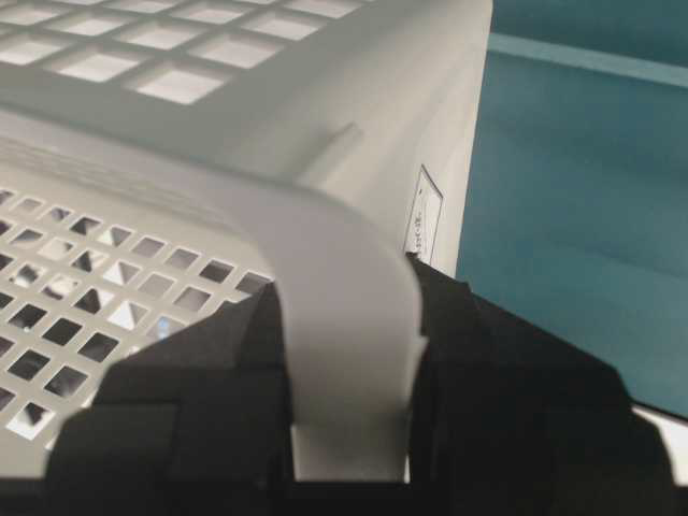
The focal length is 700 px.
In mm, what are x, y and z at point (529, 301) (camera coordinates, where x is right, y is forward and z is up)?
(165, 586, -30)

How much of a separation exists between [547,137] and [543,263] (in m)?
0.11

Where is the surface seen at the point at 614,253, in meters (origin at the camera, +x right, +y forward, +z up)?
(0.214, 0.528, 0.011)

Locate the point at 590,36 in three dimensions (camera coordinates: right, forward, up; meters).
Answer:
(0.172, 0.462, 0.157)

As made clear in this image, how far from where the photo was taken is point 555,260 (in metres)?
0.56

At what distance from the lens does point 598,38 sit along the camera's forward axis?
46.0 cm

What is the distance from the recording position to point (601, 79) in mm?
472

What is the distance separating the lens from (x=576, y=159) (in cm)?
50.7

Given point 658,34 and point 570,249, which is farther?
point 570,249

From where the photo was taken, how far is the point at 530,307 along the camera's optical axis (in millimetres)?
589

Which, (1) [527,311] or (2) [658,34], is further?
(1) [527,311]

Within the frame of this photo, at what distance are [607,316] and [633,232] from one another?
0.08m

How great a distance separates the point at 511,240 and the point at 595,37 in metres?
0.17

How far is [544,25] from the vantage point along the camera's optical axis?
472 mm

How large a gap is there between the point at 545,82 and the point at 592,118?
0.140 feet

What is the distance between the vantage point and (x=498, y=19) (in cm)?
48.5

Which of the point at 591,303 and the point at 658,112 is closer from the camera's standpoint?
the point at 658,112

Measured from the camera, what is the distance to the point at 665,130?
18.41 inches

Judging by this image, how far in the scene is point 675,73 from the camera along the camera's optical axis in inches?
17.63

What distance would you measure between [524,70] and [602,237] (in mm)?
142

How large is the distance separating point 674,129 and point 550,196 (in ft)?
0.33
